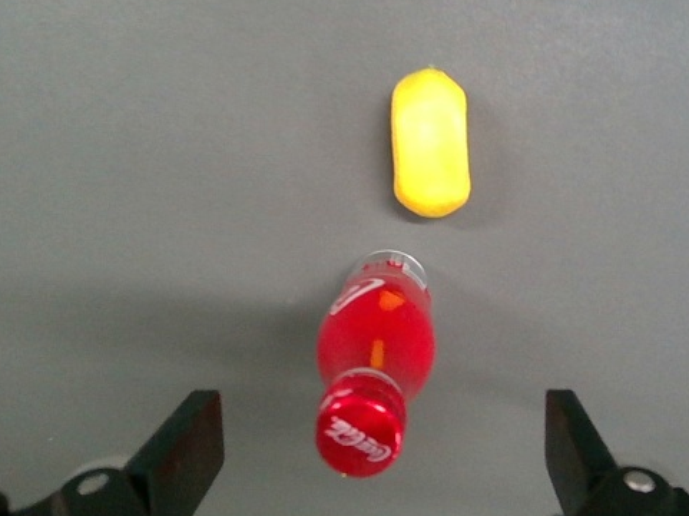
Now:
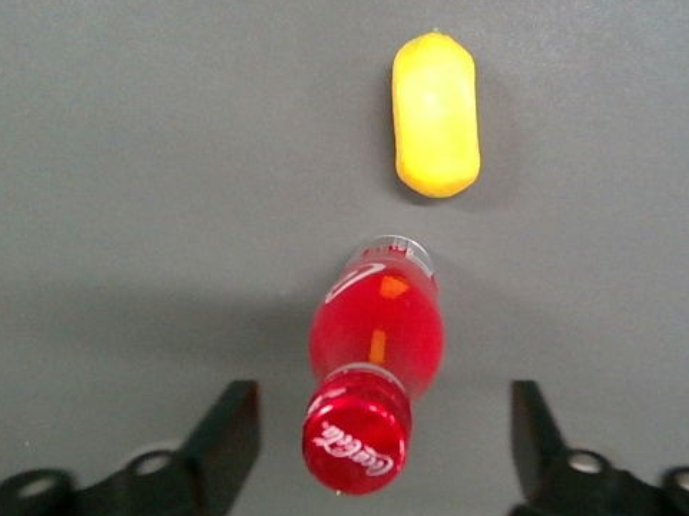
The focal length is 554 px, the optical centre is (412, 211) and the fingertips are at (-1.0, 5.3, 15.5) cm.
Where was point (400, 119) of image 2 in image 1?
[398, 147]
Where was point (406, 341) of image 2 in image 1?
[402, 349]
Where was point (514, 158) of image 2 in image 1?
[502, 180]
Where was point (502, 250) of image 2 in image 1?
[490, 264]
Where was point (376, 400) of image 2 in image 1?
[377, 400]
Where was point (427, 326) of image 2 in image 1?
[421, 335]
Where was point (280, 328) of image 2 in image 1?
[287, 335]
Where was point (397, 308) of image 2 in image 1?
[394, 320]
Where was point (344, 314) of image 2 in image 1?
[348, 325]
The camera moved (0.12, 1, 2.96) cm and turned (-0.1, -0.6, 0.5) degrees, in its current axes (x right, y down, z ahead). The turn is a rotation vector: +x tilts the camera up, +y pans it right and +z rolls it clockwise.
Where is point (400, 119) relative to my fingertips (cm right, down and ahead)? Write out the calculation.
Same point in image 1: (398, 147)
Lens distortion: small
Corrected for the turn = (398, 147) rotated by (0.1, 0.6, -0.5) degrees = (403, 146)
Disparity in y = 146 - 119 = 27 px
Pixels from centre = 146 - 211 = -65 px
Depth = (focal length * move down - pixels from centre * move ahead) / disparity = (554 * 1 - (-65) * 2.96) / 27 = (554 - (-192.4)) / 27 = 746.4 / 27 = 27.6 cm
Right of the camera = (x - centre x) * depth / focal length = (400 - 412) * 27.6 / 554 = -0.6 cm
Down from the camera = (y - centre y) * depth / focal length = (119 - 211) * 27.6 / 554 = -4.6 cm
Offset = (right, down, depth) - fingertips = (-0.6, -4.6, 27.6) - (-1.0, 5.3, 15.5) = (0.4, -9.9, 12.1) cm
Would the fingertips close on that exact spot? no
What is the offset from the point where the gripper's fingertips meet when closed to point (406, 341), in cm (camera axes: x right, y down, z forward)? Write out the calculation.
Same point in image 1: (402, 349)
Lens distortion: small
Corrected for the turn = (402, 349) rotated by (0.1, 0.6, -0.5) degrees = (409, 348)
Disparity in y = 348 - 341 = 7 px, too small to triangulate
Estimated depth: about 17.9 cm
Right of the camera = (x - centre x) * depth / focal length = (406 - 412) * 17.9 / 554 = -0.2 cm
Down from the camera = (y - centre y) * depth / focal length = (341 - 211) * 17.9 / 554 = 4.2 cm
Offset = (right, down, depth) - fingertips = (-0.2, 4.2, 17.9) - (-1.0, 5.3, 15.5) = (0.8, -1.1, 2.4) cm
Would the fingertips close on that exact spot? no
